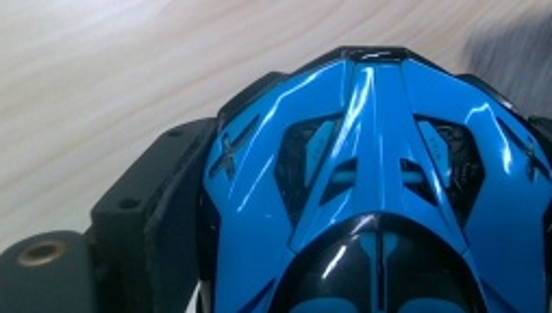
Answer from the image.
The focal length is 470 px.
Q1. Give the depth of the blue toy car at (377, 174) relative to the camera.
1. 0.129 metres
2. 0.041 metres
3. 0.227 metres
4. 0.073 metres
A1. 4. 0.073 metres

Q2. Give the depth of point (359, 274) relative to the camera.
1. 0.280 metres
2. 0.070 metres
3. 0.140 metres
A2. 2. 0.070 metres

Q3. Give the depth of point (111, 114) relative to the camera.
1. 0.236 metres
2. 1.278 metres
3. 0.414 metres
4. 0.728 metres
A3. 1. 0.236 metres

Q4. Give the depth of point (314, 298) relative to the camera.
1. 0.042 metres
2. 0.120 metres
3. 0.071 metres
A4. 3. 0.071 metres

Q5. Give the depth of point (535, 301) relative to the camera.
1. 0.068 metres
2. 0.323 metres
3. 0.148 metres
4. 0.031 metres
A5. 1. 0.068 metres

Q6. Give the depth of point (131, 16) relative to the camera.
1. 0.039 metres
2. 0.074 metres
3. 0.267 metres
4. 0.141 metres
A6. 3. 0.267 metres

